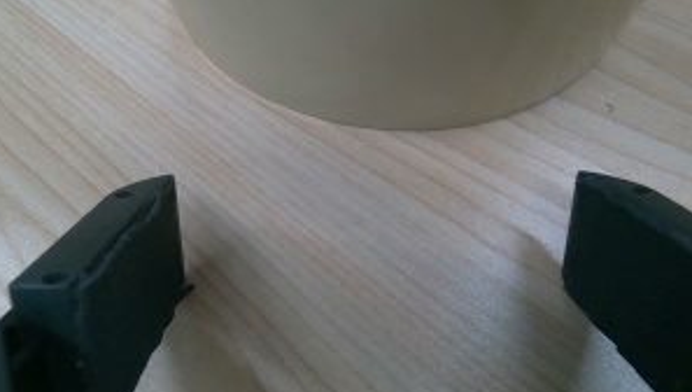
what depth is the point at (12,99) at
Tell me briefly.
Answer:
12.1 cm, roughly.
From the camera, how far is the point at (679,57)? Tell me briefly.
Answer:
Somewhere near 13.1 cm.
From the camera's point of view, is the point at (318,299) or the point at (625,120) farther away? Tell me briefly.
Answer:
Farther: the point at (625,120)
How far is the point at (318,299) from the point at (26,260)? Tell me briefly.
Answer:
Just about 6.1 cm.
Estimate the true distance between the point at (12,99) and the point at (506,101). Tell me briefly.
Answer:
Somewhere around 11.9 cm.
